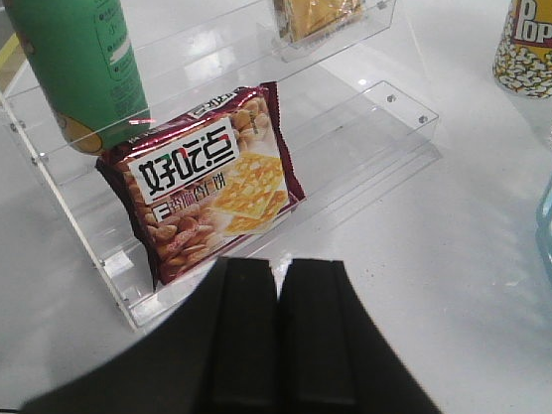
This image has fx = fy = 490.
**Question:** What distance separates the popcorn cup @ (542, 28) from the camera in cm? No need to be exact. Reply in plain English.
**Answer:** The estimated depth of the popcorn cup @ (542, 28) from the camera is 48 cm.

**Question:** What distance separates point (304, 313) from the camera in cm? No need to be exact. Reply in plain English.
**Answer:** The estimated depth of point (304, 313) from the camera is 9 cm.

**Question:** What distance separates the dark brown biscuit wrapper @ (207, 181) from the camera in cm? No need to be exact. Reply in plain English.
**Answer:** The estimated depth of the dark brown biscuit wrapper @ (207, 181) from the camera is 36 cm.

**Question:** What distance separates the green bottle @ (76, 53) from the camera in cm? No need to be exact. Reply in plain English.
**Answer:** The estimated depth of the green bottle @ (76, 53) from the camera is 30 cm.

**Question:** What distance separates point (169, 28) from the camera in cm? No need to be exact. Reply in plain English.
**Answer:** The estimated depth of point (169, 28) from the camera is 66 cm.

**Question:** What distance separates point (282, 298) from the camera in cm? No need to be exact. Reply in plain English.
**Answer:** The estimated depth of point (282, 298) from the camera is 10 cm.

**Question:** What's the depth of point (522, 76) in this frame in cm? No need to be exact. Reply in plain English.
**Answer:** Point (522, 76) is at a depth of 54 cm.

